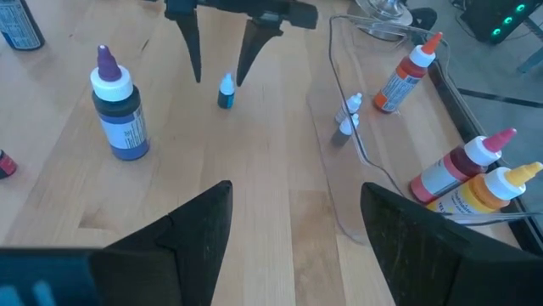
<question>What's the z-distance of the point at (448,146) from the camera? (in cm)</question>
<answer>I'd estimate 39.0 cm.</answer>
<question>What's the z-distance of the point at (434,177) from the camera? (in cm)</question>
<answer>I'd estimate 30.0 cm.</answer>
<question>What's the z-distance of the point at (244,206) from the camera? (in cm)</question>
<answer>I'd estimate 26.9 cm.</answer>
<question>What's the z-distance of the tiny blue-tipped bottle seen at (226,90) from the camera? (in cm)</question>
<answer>I'd estimate 31.5 cm.</answer>
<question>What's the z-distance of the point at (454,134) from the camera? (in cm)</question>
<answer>I'd estimate 40.9 cm.</answer>
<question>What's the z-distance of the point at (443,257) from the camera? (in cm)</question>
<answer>I'd estimate 6.2 cm.</answer>
